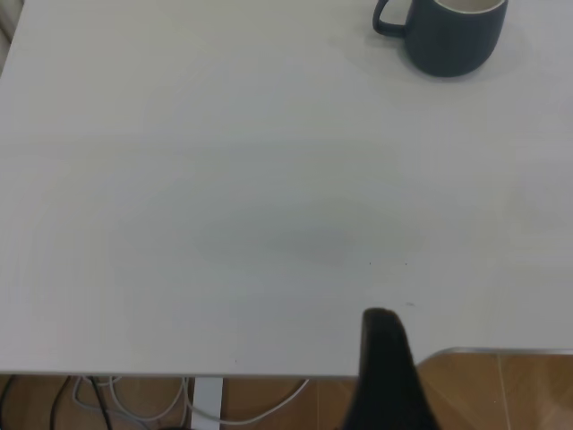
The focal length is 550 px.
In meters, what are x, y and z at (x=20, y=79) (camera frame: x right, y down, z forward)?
(-0.291, -0.152, 0.591)

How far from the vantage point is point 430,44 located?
1.794ft

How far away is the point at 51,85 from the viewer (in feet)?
1.927

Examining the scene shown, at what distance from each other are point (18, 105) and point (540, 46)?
559 mm

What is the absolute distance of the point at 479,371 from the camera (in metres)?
1.406

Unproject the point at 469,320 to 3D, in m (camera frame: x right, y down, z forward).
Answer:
(0.153, 0.086, 0.478)

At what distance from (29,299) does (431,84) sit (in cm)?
44.5

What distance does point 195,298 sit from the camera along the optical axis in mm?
488

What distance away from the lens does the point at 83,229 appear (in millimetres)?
517

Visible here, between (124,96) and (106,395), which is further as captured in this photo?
(106,395)

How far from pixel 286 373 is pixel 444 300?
0.153 meters

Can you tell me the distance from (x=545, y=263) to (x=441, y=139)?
15.4cm

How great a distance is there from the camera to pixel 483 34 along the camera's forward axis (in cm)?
52.7

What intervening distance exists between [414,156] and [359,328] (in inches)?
17.87

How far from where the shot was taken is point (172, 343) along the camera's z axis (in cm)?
47.2

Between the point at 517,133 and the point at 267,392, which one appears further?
the point at 267,392

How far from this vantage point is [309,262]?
0.501m

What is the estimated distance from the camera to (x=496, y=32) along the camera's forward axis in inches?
21.36

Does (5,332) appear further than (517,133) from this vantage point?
No

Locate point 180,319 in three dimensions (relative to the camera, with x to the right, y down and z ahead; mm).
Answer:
(-98, 86, 481)

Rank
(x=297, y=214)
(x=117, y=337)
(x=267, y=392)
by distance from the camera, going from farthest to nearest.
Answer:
(x=267, y=392) > (x=297, y=214) > (x=117, y=337)

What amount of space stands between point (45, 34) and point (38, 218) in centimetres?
22.8

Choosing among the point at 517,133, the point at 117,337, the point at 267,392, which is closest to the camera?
the point at 117,337
